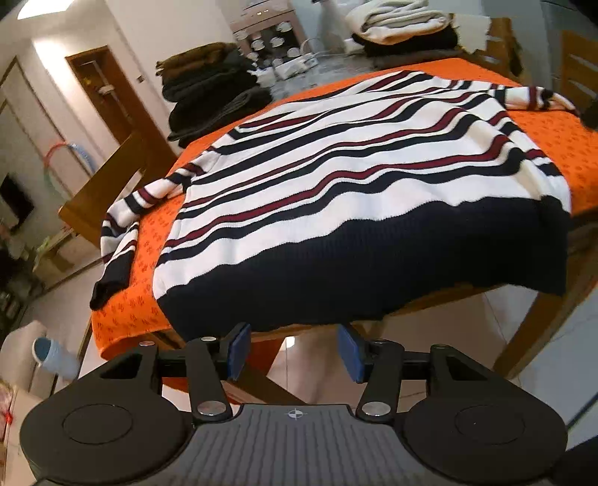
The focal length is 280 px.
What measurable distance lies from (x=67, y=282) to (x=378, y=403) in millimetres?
3921

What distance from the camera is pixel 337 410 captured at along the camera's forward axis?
0.060 m

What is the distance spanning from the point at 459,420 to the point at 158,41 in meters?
1.658

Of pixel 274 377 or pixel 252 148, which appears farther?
pixel 274 377

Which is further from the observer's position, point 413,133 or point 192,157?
point 192,157

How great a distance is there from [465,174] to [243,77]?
2.132ft

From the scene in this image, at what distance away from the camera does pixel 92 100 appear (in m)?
2.108

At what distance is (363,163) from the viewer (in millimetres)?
287

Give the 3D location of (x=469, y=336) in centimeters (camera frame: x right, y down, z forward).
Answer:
(60.3, 26.5, 81.4)

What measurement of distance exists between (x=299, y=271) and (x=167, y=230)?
0.814 ft

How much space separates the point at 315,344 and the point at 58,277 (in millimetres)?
3937

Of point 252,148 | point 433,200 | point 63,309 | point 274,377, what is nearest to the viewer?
point 433,200

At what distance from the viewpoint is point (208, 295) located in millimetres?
260

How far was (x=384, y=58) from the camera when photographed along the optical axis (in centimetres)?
57.3

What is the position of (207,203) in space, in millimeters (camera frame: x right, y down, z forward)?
(-120, -78, 367)

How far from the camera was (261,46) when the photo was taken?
905mm

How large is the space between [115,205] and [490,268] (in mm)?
579

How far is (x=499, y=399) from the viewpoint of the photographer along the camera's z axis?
0.054 metres

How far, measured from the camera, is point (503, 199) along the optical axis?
18.5 centimetres

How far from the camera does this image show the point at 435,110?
0.982 feet

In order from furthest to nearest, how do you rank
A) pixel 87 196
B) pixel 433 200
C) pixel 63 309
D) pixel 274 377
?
1. pixel 63 309
2. pixel 274 377
3. pixel 87 196
4. pixel 433 200

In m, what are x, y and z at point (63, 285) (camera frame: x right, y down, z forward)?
(-2.998, 0.329, 2.692)

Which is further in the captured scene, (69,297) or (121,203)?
(69,297)
